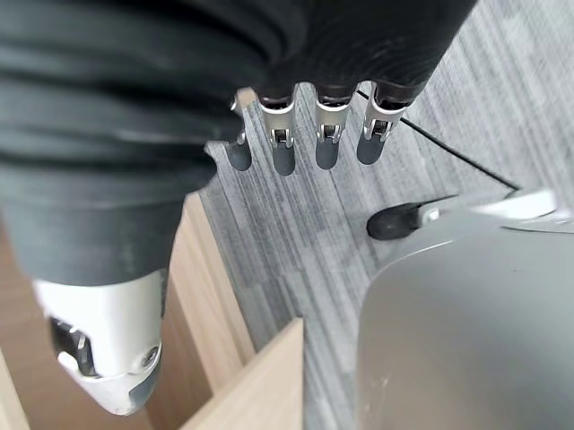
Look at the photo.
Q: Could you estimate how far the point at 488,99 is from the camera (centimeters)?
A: 50.6
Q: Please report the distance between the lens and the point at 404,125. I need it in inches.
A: 21.8
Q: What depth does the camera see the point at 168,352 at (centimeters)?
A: 67.8
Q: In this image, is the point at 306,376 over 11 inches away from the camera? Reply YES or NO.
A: YES
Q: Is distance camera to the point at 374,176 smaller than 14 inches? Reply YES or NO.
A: NO
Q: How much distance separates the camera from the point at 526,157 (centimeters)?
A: 49.3
